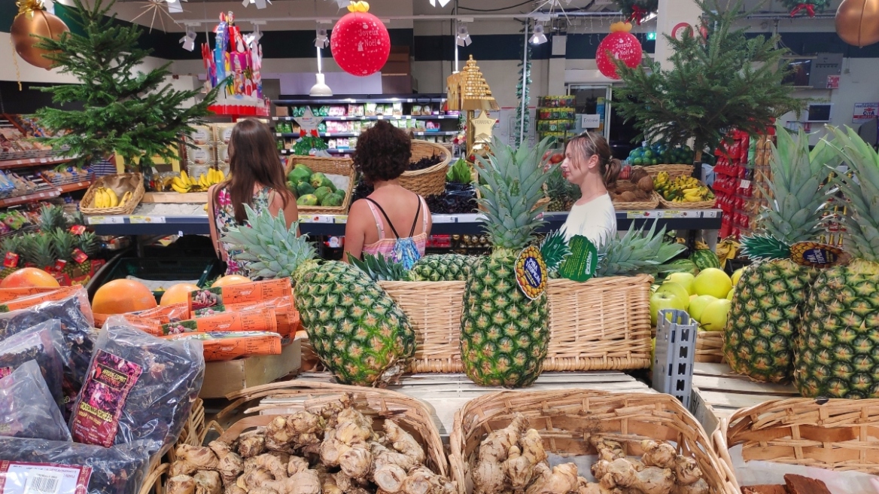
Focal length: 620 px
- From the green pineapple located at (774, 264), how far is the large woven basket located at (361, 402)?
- Roughly 59.1 centimeters in a straight line.
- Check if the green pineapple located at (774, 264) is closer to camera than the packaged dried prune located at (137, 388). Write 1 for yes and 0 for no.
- 0
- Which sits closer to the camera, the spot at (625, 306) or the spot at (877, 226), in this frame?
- Closer: the spot at (877, 226)
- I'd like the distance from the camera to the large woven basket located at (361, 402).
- 74.0 centimeters.
